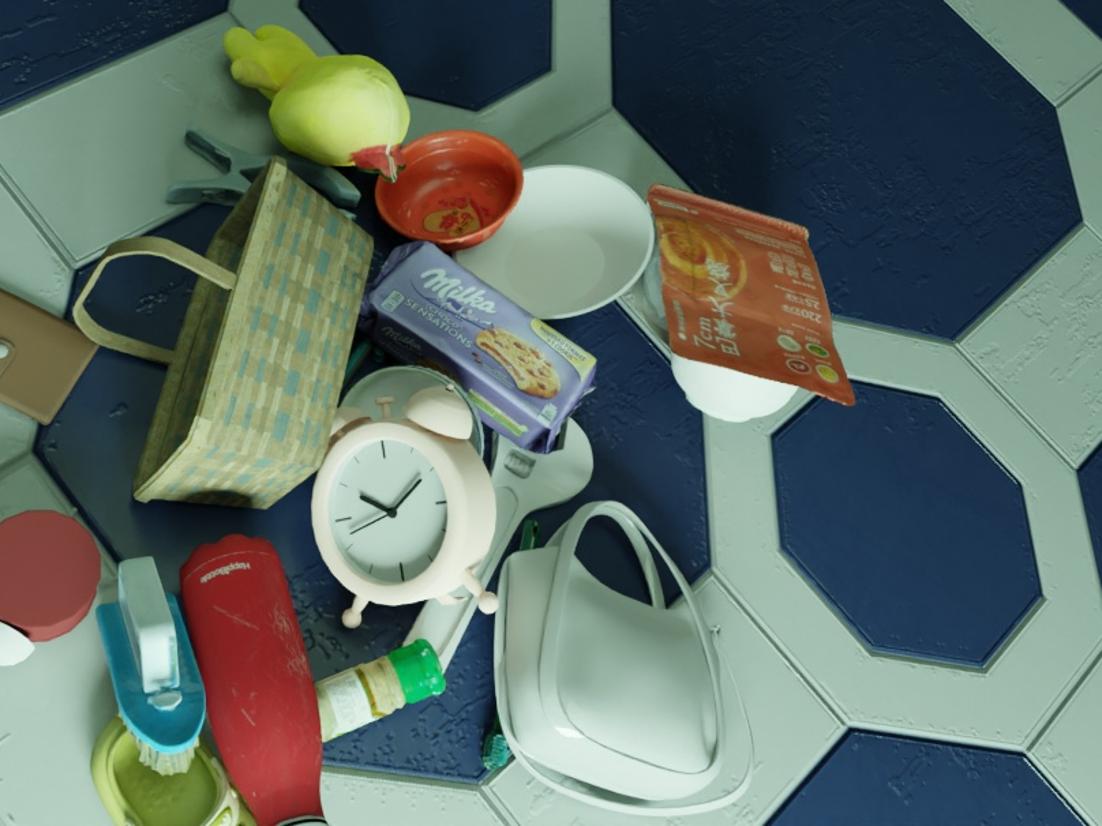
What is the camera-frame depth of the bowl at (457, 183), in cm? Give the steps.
Edge pixels: (373, 191), (522, 191)
Actual span across the line of sight ≈ 13.0 cm
Span in pixels = 522 − 373 = 149 px
Focal length ≈ 1250 px
Depth = focal length × actual span ÷ span in pixels = 1250 × 13.0 ÷ 149 = 109.1 cm
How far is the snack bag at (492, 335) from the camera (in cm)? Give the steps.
Edge pixels: (374, 277), (572, 412)
Actual span across the line of sight ≈ 19.6 cm
Span in pixels = √((572 − 374)² + (412 − 277)²) = 240 px
Depth = focal length × actual span ÷ span in pixels = 1250 × 19.6 ÷ 240 = 102.1 cm
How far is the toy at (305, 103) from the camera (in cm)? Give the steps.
Edge pixels: (225, 53), (410, 118)
Actual span across the line of sight ≈ 17.2 cm
Span in pixels = √((410 − 225)² + (118 − 53)²) = 196 px
Depth = focal length × actual span ÷ span in pixels = 1250 × 17.2 ÷ 196 = 109.7 cm
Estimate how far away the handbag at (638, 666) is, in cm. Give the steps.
Edge pixels: (618, 501), (618, 812)
Actual span across the line of sight ≈ 23.6 cm
Span in pixels = 812 − 501 = 311 px
Depth = focal length × actual span ÷ span in pixels = 1250 × 23.6 ÷ 311 = 94.9 cm
